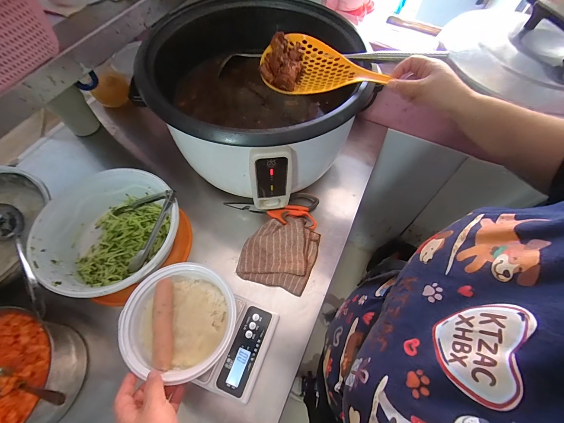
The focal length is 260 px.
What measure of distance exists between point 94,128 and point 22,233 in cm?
35.2

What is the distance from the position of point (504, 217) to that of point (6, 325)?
0.676 m

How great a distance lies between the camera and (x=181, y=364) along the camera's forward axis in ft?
1.271

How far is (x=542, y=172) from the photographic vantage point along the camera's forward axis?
0.354m

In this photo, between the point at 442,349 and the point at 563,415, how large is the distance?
6.1cm

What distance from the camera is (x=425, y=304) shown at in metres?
0.220

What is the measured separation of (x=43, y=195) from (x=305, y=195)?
55.3cm

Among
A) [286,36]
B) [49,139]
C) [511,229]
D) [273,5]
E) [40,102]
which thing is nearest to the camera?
[511,229]

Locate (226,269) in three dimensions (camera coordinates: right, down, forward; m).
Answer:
(-0.114, 0.119, 0.538)

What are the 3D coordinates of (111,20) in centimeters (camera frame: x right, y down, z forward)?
(-29.3, -32.8, 45.1)

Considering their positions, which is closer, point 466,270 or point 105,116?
point 466,270

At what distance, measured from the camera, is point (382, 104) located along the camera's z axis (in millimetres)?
721

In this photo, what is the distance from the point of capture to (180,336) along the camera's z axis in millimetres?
410

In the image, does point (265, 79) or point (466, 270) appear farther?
point (265, 79)

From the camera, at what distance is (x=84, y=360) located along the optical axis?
450mm

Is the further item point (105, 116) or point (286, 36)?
point (105, 116)

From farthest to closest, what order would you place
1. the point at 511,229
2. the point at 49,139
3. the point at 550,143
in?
1. the point at 49,139
2. the point at 550,143
3. the point at 511,229

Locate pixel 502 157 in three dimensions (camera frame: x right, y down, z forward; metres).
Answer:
(0.317, -0.078, 0.378)

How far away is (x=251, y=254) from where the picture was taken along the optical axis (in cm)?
53.5

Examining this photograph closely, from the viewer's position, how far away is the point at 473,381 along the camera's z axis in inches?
6.45

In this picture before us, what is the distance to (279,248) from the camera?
0.540 metres

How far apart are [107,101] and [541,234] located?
3.163 feet

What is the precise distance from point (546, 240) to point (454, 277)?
0.066 metres
